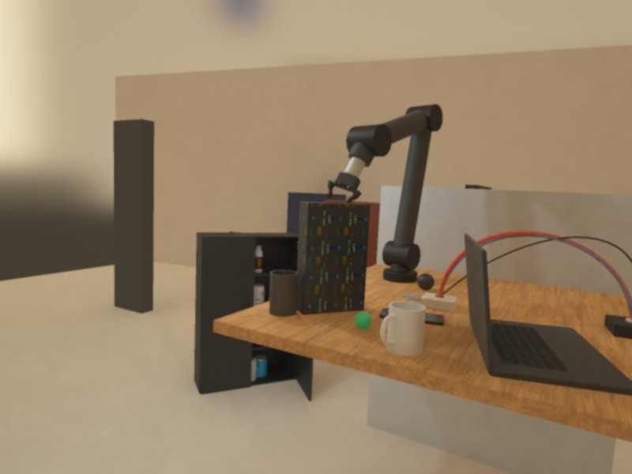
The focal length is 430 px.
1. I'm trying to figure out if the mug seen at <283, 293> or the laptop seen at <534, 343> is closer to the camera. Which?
the laptop
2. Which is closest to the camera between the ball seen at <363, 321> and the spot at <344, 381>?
the ball seen at <363, 321>
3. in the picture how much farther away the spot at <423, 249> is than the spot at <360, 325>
around 85.2 cm
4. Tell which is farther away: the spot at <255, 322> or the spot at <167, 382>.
the spot at <167, 382>
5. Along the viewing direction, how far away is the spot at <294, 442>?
around 186.6 cm
